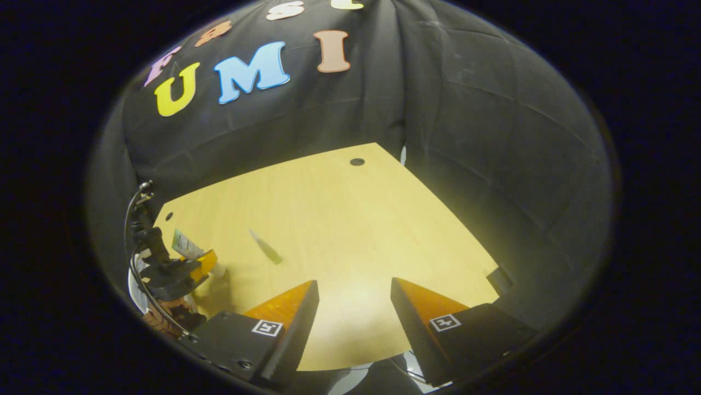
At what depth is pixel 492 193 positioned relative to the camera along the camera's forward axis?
503 millimetres

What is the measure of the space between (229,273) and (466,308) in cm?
44.8

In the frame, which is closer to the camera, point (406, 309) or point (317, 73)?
point (406, 309)

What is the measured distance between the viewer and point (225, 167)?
70.8 centimetres

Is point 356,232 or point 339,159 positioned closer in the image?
point 356,232

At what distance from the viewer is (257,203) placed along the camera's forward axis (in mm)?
486

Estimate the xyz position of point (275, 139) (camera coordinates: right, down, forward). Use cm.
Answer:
(-35.7, -33.6, 72.6)

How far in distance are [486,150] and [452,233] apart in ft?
1.341

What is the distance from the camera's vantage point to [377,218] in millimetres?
416

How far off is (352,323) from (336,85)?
0.954 m

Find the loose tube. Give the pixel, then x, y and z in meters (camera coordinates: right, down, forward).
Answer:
(265, 248), at (-0.169, 0.103, 0.308)

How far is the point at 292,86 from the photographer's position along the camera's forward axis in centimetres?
58.9

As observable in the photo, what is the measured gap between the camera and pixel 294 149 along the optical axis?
0.788 m

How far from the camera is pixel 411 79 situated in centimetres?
60.6

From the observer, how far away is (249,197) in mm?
511

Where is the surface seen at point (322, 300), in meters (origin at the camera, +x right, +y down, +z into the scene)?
(-0.053, 0.208, 0.277)

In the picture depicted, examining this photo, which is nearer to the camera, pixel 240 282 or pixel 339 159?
pixel 240 282

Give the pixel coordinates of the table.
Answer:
[351, 220]

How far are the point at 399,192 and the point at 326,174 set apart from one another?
24.8cm
